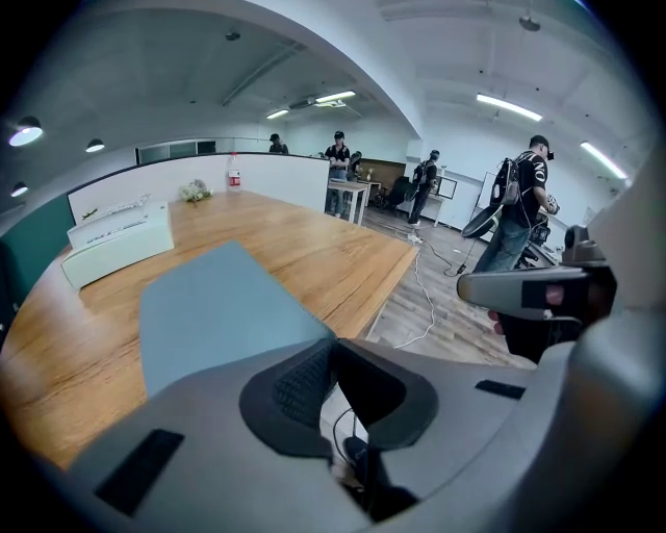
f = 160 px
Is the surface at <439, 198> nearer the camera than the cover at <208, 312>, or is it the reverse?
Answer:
The cover at <208, 312> is closest.
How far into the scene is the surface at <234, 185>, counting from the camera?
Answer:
I'd say 74.4 cm.
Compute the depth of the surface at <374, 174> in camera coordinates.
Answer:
Around 429.4 cm.
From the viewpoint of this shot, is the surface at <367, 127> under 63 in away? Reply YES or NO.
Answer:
NO
